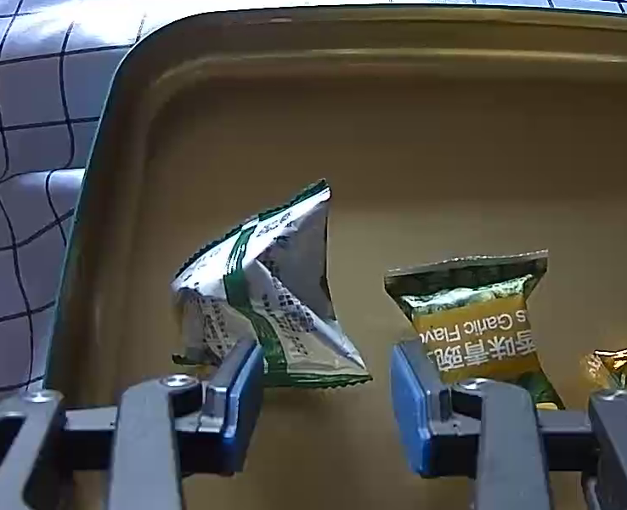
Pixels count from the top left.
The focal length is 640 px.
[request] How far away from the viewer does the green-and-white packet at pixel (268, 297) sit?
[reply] About 7.2 in.
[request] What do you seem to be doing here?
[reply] Picking up small snack packets
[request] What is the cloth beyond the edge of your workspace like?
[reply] It is a pale cloth with a grid of dark lines.
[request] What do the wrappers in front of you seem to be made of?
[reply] Thin, shiny plastic or foil
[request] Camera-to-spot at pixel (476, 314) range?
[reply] Approximately 7.2 in.
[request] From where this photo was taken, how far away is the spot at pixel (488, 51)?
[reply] Approximately 10.2 in.
